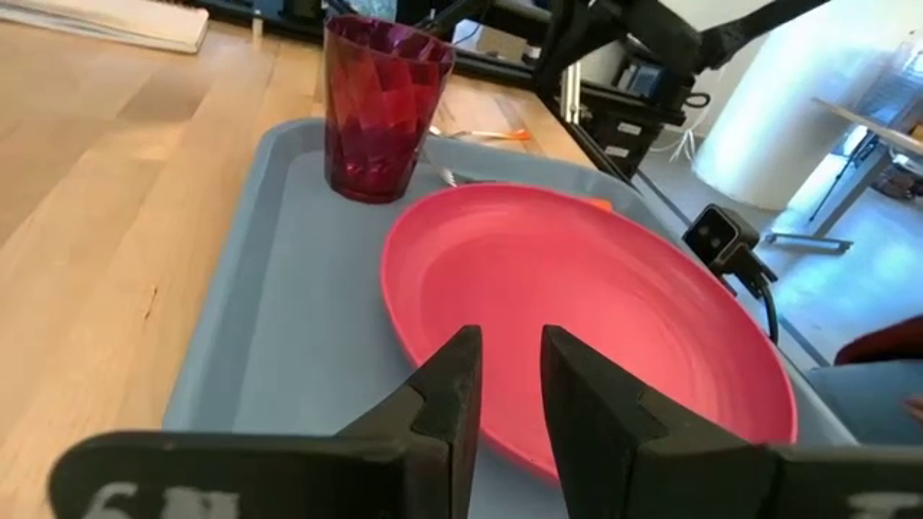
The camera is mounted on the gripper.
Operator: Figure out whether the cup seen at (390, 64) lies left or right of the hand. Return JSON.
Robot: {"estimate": "left"}
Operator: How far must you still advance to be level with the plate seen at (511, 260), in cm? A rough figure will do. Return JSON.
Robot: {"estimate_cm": 23}
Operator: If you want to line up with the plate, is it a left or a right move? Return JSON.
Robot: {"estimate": "right"}
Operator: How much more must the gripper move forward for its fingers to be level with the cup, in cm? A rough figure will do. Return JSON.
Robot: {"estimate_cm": 22}
